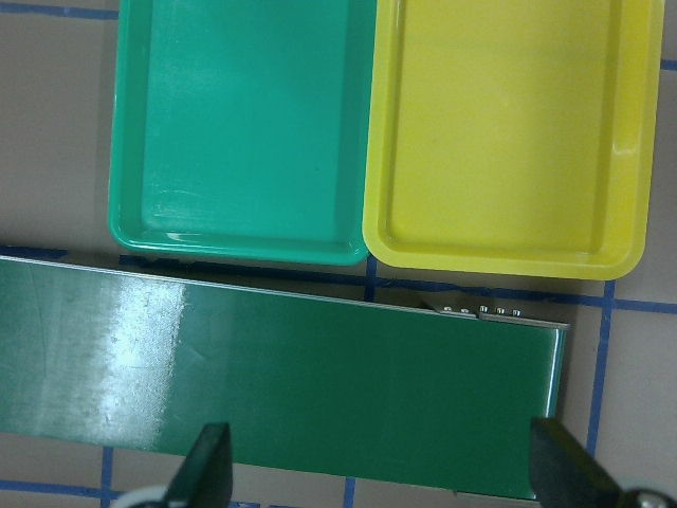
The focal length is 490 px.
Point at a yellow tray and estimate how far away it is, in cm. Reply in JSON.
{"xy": [511, 127], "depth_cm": 48.2}
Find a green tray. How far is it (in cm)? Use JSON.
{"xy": [240, 126], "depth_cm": 48.0}
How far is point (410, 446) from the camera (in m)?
0.422
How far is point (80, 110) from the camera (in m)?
0.481
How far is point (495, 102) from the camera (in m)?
0.481
